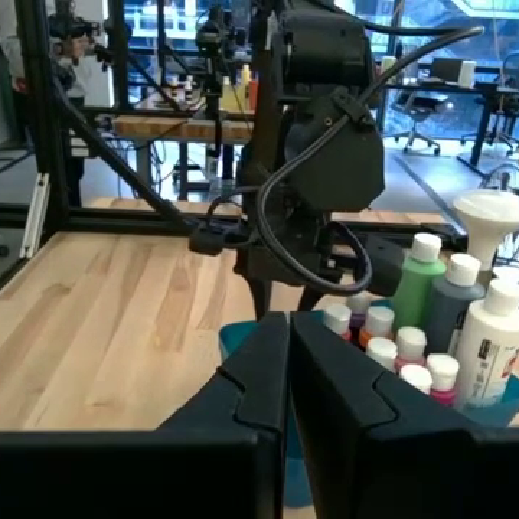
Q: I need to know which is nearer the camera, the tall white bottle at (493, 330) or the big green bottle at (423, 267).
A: the tall white bottle
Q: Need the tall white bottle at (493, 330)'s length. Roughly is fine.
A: About 11 cm.
